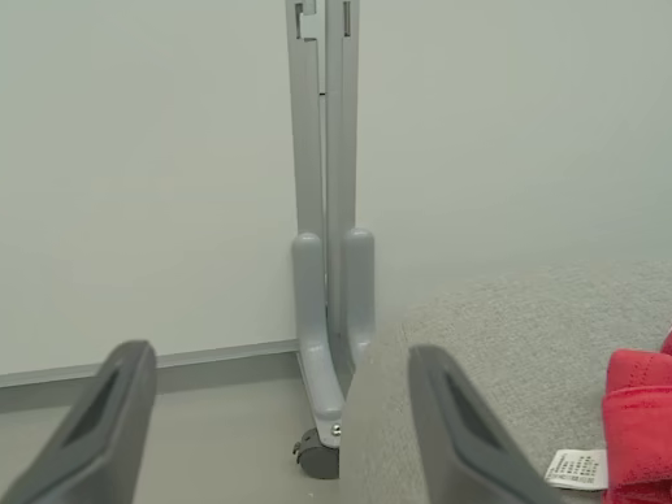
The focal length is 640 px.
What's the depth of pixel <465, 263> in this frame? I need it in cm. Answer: Approximately 87 centimeters.
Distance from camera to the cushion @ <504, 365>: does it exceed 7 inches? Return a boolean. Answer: True
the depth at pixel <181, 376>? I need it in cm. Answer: Approximately 92 centimeters.
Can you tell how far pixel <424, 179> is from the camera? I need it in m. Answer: Approximately 0.81 meters.
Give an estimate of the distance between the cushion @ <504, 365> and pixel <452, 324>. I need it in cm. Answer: Approximately 6 centimeters.
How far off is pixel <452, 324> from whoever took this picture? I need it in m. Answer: Approximately 0.43 meters.
